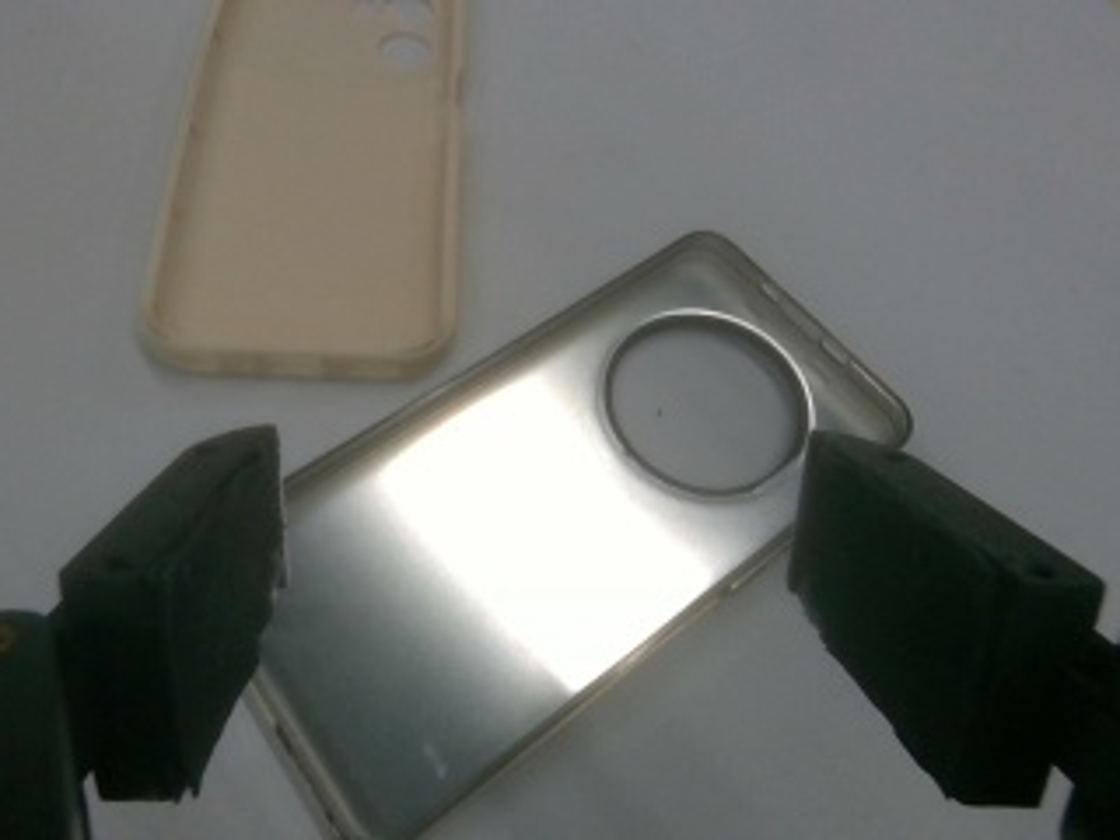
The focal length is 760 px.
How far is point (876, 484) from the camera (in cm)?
8.4
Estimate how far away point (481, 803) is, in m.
0.152
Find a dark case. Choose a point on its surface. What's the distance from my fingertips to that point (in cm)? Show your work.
Where the fingertips would meet: at (531, 463), depth ≈ 11.2 cm
Dark case: at (537, 526), depth ≈ 18.1 cm
Forward = object depth - fingertip depth = 18.1 - 11.2 = 6.9 cm
Right of the fingertips ≈ 0.7 cm
Down from the fingertips ≈ 1.9 cm
Total distance = √(forward² + right² + down²) = √(6.9² + 0.7² + 1.9²) = 7.2 cm
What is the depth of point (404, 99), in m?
0.244
